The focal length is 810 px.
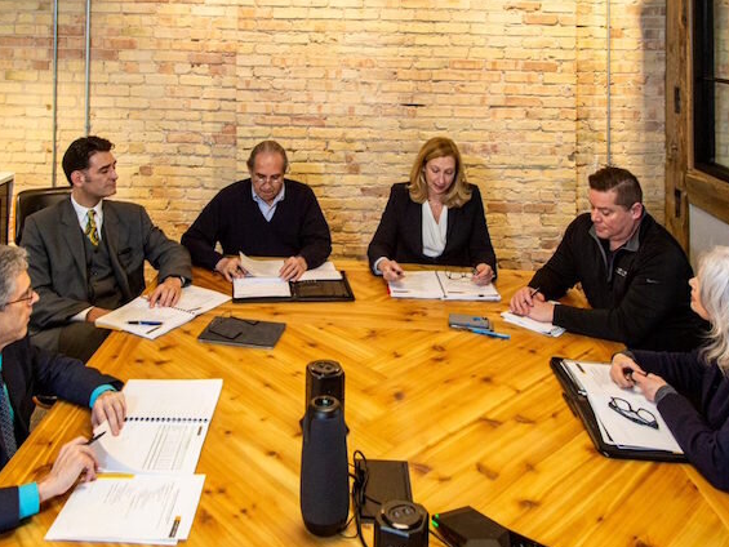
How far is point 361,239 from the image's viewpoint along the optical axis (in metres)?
5.63

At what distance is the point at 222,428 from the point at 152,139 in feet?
12.4

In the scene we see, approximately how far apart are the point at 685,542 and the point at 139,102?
4692 millimetres

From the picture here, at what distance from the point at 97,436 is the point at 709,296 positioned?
1.67 meters

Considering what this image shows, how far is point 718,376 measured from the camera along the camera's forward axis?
2.33m

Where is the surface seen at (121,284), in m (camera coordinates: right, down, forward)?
(-1.12, 0.05, 3.68)

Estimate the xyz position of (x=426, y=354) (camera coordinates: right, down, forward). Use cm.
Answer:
(21, 27, 274)

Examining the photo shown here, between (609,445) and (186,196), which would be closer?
(609,445)

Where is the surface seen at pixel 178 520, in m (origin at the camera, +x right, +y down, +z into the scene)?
(-0.40, 0.53, 1.72)

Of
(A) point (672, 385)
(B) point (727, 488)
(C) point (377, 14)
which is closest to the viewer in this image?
(B) point (727, 488)

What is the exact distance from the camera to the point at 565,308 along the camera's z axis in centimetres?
302

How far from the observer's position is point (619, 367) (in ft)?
8.08

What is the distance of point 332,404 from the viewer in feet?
5.42

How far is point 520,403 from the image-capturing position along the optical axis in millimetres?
2385

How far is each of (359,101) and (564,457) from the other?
3.76 m

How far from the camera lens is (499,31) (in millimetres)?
5347

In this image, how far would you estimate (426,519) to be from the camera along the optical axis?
1.38 m

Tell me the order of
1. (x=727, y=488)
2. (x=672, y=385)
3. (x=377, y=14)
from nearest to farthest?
(x=727, y=488), (x=672, y=385), (x=377, y=14)

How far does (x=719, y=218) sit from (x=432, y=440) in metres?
3.37

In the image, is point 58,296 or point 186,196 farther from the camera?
point 186,196

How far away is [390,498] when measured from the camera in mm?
1825

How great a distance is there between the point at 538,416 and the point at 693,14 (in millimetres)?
3745

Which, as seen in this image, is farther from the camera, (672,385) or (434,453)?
(672,385)
